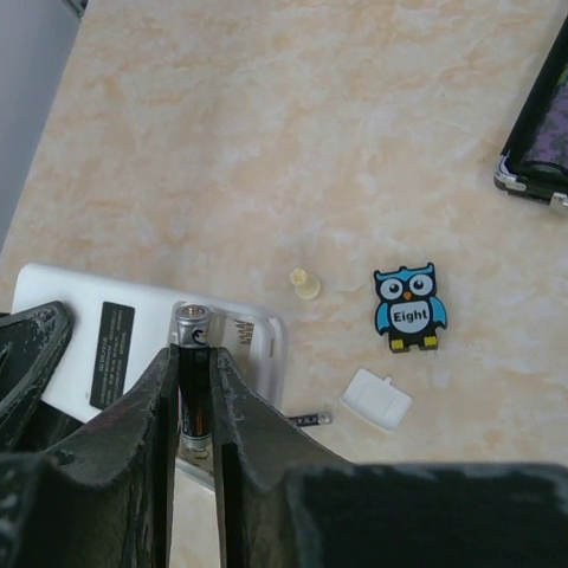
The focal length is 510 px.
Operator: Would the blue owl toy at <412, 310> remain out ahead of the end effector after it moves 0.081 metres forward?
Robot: yes
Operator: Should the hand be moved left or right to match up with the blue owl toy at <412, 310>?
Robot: right
